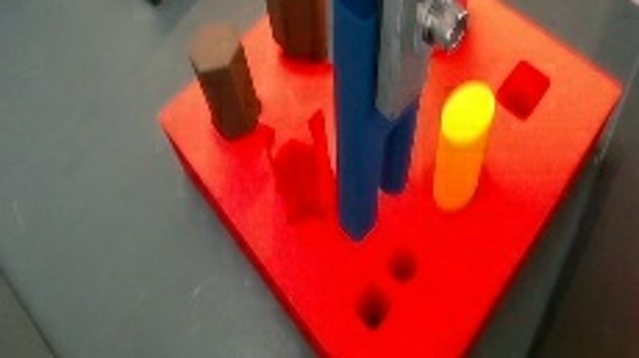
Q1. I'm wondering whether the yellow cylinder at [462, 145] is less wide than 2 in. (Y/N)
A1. Y

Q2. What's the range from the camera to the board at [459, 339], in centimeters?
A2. approx. 22.6 cm

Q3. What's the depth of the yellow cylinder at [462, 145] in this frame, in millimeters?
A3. approx. 221 mm

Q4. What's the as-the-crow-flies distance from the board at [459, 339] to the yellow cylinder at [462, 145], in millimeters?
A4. approx. 76 mm

